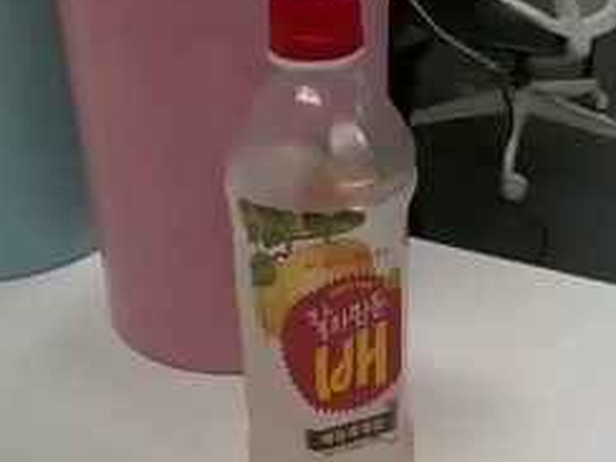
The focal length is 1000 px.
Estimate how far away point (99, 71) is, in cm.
42.7
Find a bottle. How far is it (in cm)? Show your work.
Location: (319, 188)
Opposite edges: (236, 254), (405, 254)
Size in pixels = 405 − 236 = 169 px
True size ≈ 5.9 cm
Depth = focal length × true size ÷ size in pixels = 1000 × 5.9 ÷ 169 = 34.9 cm
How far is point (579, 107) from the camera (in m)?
2.616
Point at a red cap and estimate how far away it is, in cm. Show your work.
Location: (301, 21)
Opposite edges: (271, 18), (359, 18)
Size in pixels = 359 − 271 = 88 px
True size ≈ 2.8 cm
Depth = focal length × true size ÷ size in pixels = 1000 × 2.8 ÷ 88 = 31.8 cm
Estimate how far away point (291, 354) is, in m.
0.348
